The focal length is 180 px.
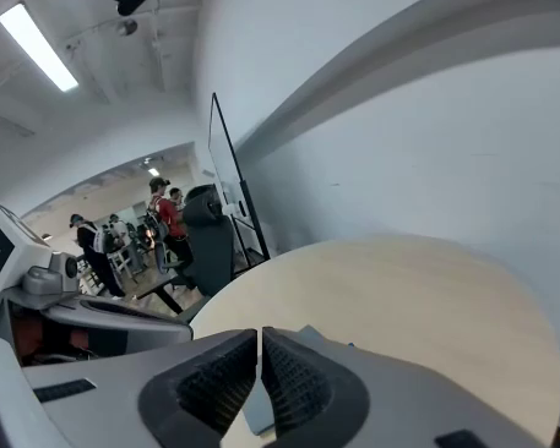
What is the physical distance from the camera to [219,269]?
1.053m

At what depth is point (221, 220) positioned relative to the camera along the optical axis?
104.0cm

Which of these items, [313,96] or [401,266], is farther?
[313,96]

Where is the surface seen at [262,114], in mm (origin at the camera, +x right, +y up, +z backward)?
(-115, 840, -1304)

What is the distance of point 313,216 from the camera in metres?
1.553

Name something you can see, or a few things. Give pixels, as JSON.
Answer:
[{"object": "notebook", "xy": [256, 409]}]

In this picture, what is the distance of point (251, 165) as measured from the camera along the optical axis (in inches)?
89.80

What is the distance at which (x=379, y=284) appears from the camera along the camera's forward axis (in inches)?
22.23

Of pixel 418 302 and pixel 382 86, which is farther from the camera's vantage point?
pixel 382 86

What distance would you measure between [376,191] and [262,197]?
5.290 ft

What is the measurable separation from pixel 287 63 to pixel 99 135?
12.295 feet

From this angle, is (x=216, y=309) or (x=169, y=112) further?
(x=169, y=112)

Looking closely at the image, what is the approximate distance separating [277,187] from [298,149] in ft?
1.960

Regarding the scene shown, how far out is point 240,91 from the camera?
1.456 meters

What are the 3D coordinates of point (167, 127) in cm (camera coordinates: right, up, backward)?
(-210.0, 188.0, -294.0)

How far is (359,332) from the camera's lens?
404 mm

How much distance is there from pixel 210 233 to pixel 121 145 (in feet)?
10.644

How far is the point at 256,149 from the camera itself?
6.554ft
